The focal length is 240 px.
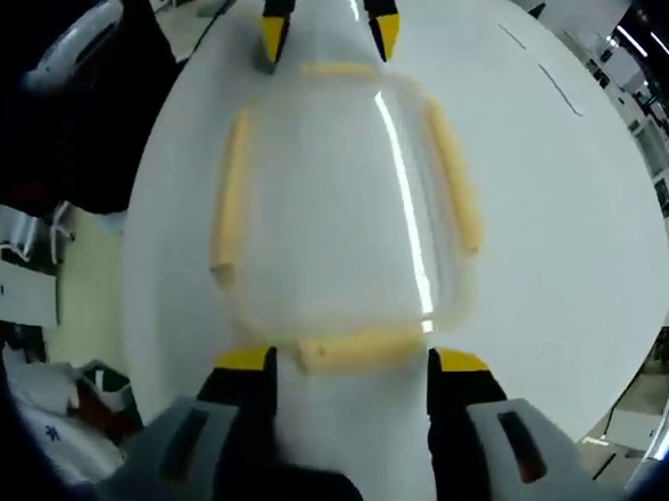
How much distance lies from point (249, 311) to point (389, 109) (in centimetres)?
18.0

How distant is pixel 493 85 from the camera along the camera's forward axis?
0.181 m

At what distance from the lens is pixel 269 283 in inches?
5.40

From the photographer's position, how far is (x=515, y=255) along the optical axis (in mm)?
139

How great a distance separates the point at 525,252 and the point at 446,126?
119mm

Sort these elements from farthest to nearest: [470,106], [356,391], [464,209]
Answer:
[470,106], [464,209], [356,391]

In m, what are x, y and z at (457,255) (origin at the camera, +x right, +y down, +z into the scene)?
(0.079, 0.003, 0.139)

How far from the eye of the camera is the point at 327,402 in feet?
0.398

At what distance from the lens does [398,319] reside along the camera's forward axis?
132mm

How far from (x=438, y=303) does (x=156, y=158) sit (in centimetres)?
25.4

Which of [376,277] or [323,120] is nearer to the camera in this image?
[376,277]

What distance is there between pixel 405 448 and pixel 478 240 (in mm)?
150

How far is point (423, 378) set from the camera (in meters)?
0.123

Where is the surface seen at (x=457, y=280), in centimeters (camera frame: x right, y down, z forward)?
(7.7, 1.9, 13.6)

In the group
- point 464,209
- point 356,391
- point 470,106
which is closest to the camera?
point 356,391

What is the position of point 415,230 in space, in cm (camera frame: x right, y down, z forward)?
(5.1, -1.3, 14.3)

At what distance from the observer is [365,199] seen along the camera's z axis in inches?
5.81

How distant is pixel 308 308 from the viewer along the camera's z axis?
0.439ft

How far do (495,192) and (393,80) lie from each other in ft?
0.445

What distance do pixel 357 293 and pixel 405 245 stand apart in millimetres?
41

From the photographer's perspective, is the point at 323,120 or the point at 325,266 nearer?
the point at 325,266

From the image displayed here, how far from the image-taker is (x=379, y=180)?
15.1 centimetres

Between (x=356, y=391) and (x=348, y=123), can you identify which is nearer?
(x=356, y=391)
